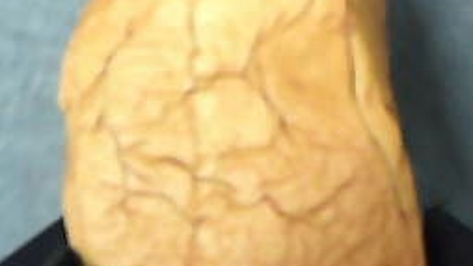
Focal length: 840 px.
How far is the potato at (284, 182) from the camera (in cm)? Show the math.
Real span ≈ 4.5 cm
Opposite edges: (65, 218), (407, 163)
Span in pixels = √((407 − 65)² + (218 − 163)²) = 346 px
Depth = focal length × real span / span in pixels = 840 × 4.5 / 346 = 10.9 cm
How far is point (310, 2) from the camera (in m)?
0.110
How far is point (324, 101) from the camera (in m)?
0.105
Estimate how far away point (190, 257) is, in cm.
10.0
